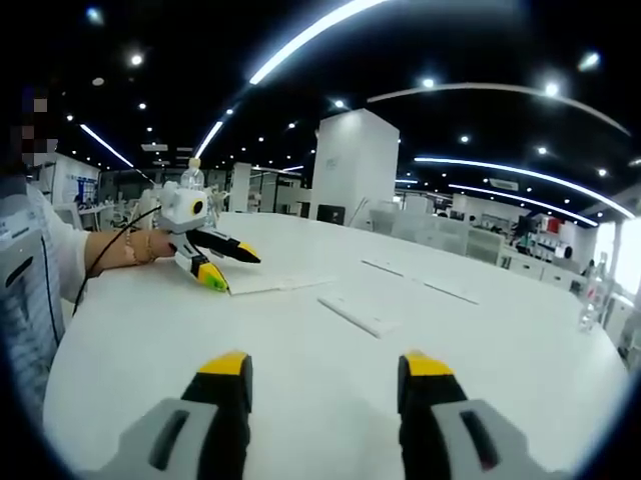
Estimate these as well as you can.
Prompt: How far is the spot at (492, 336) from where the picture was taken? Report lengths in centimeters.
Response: 20.1

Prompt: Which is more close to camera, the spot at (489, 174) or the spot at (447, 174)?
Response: spot at (489, 174)

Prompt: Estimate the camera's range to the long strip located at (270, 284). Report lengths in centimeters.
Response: 31.5

